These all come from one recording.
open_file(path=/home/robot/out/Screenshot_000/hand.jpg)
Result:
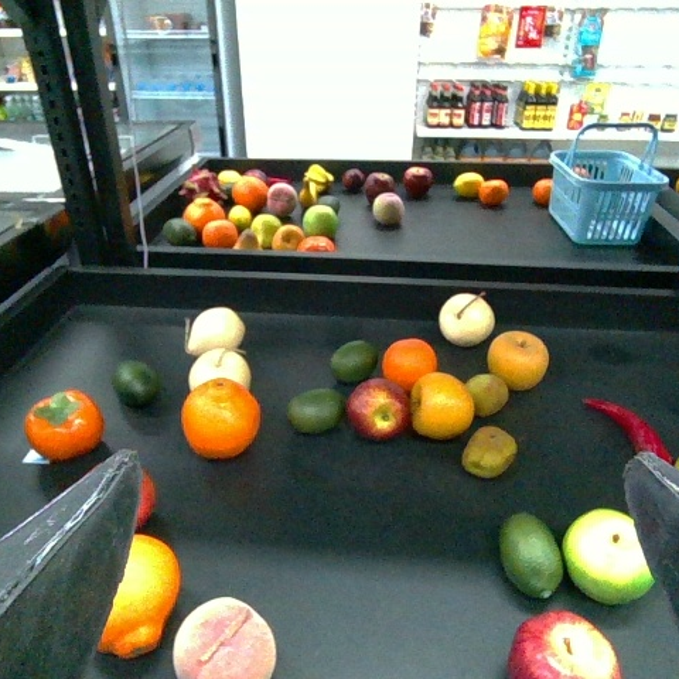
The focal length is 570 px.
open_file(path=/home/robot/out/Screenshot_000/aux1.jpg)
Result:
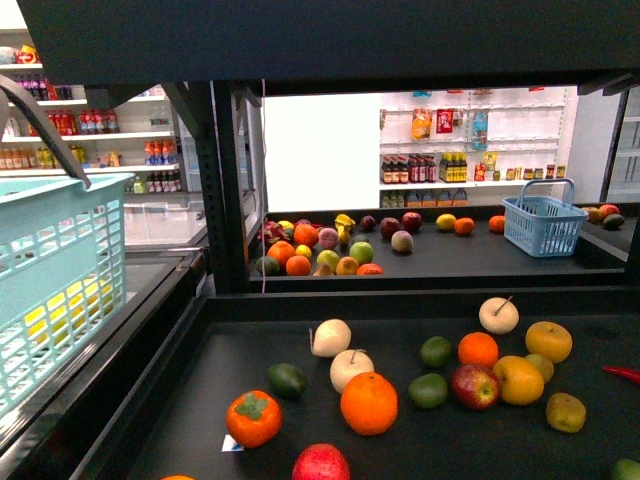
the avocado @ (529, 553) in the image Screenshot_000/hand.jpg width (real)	56 mm
